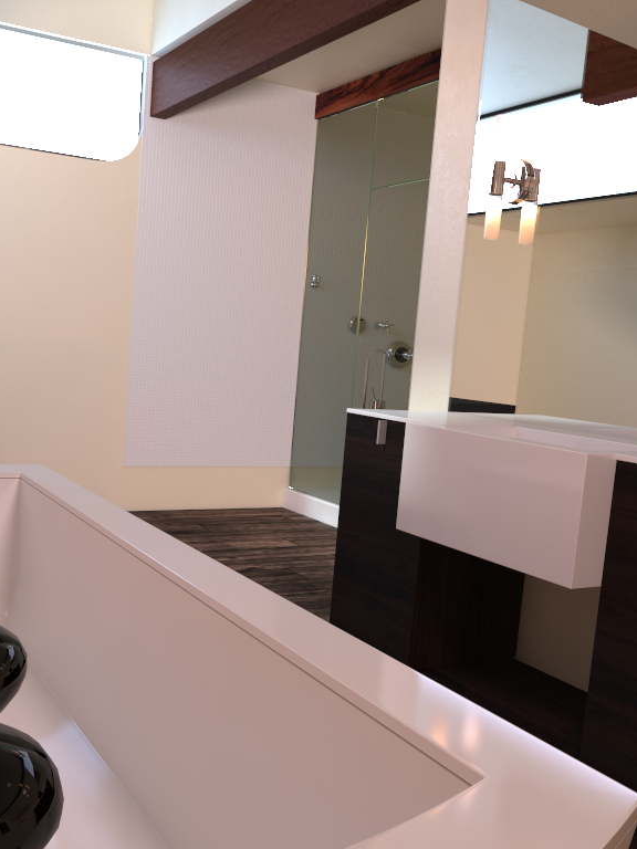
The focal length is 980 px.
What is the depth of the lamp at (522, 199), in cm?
269.8
